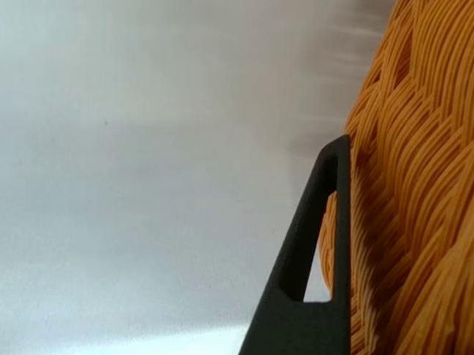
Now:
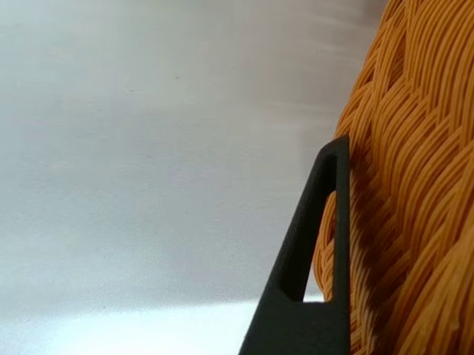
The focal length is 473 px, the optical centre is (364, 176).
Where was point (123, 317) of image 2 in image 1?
[116, 346]
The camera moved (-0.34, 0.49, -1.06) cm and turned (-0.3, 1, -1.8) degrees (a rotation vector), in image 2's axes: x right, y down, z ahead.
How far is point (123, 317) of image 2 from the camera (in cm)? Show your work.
Match in image 1: (116, 346)
Lens distortion: small
Corrected for the turn = (116, 346) rotated by (0.3, -1, 1.8) degrees = (101, 337)
Disparity in x = 101 − 123 = -22 px
Pixels from centre = 101 − 364 = -263 px
Depth = (focal length × move right − pixels from centre × move ahead) ÷ disparity = (473 × (-0.34) − (-263) × (-1.06)) ÷ (-22) = (-160.82 − 278.78) ÷ (-22) = -439.6 ÷ (-22) = 20.0 cm
